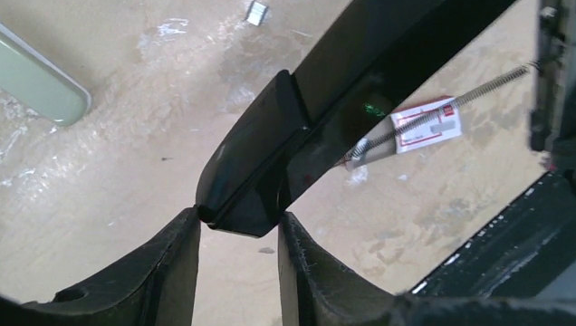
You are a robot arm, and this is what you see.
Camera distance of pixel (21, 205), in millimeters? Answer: Around 291 millimeters
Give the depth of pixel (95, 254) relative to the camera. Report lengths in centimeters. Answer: Around 31.6 centimeters
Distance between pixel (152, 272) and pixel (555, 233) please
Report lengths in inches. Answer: Around 19.6 inches
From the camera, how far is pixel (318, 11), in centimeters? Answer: Around 33.2 centimeters
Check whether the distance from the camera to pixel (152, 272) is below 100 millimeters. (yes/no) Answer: Yes
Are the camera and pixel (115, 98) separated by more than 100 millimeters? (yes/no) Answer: Yes
